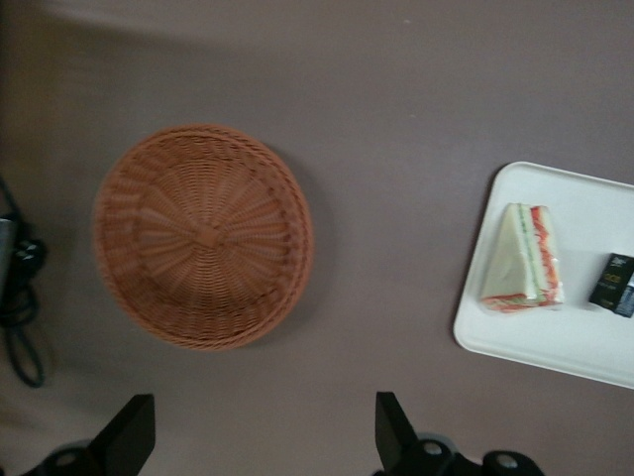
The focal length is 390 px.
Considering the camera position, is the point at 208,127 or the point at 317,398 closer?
the point at 208,127

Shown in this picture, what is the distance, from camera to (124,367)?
580 millimetres

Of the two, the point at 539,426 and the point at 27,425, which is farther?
the point at 27,425

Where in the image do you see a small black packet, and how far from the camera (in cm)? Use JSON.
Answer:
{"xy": [614, 282], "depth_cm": 48.8}

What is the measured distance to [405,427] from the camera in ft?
0.380

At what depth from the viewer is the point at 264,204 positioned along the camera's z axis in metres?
0.519

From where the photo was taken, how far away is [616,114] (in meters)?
0.489

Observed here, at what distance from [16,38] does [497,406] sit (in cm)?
84.9

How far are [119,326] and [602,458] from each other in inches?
28.44

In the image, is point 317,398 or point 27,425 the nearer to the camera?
point 317,398

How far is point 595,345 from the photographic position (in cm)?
52.4

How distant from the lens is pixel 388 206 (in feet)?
1.719

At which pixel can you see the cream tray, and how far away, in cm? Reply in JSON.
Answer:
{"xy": [580, 342], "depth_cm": 52.5}

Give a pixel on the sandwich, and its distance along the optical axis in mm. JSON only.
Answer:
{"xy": [523, 259], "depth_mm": 458}

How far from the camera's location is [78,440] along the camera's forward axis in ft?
1.963

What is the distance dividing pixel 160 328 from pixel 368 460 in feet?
1.174

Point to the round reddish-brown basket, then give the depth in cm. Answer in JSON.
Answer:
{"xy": [202, 236], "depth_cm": 53.1}

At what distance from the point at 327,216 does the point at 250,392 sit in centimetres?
28.5

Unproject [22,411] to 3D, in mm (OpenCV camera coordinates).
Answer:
(-467, 263, 601)

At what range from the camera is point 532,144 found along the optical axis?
50.1cm

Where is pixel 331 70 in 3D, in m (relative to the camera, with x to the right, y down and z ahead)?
(0.015, -0.228, 0.507)
